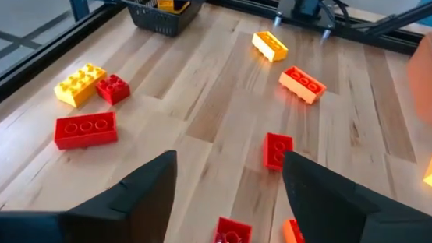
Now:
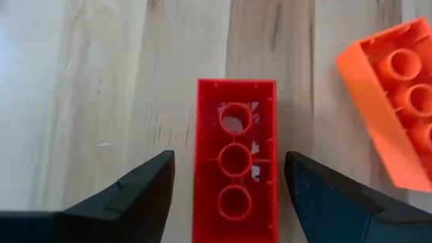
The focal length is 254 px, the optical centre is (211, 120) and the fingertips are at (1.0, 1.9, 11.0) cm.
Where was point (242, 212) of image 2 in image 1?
out of view
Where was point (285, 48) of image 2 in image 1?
[259, 214]
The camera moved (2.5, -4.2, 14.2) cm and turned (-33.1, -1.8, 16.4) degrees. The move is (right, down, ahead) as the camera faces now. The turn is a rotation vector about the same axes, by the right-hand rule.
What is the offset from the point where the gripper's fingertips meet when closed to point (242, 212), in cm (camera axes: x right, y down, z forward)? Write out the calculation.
Match in image 1: out of view, so can't triangulate
Depth by eye ≈ 9.9 cm
Right of the camera = (x - centre x) · depth / focal length = (242 - 211) · 9.9 / 254 = 1.2 cm
Down from the camera = (y - centre y) · depth / focal length = (212 - 120) · 9.9 / 254 = 3.6 cm
From the fingertips = (right, down, depth) - fingertips = (1.2, 3.6, 9.9) - (1.0, 1.9, 11.0) = (0.2, 1.7, -1.1) cm
If I closed now, would that point be between the fingertips? maybe
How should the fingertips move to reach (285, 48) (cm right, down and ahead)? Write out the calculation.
Match in image 1: (259, 214)
Lens distortion: small, but the point shifts too little to triangulate reliably
Depth by eye ≈ 12.8 cm
Right of the camera = (x - centre x) · depth / focal length = (285 - 211) · 12.8 / 254 = 3.7 cm
Down from the camera = (y - centre y) · depth / focal length = (48 - 120) · 12.8 / 254 = -3.6 cm
From the fingertips = (right, down, depth) - fingertips = (3.7, -3.6, 12.8) - (1.0, 1.9, 11.0) = (2.7, -5.5, 1.8) cm
If I closed now, would that point be between the fingertips? no
